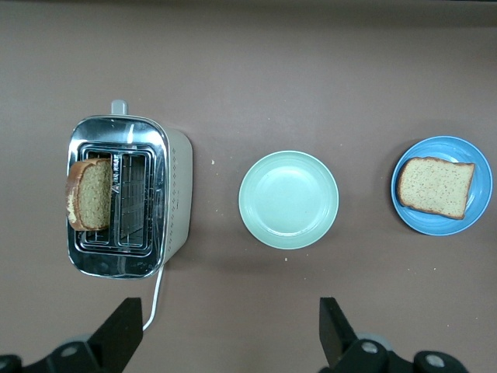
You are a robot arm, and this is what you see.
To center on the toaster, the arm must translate left.
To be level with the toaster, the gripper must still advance 34.0 centimetres.
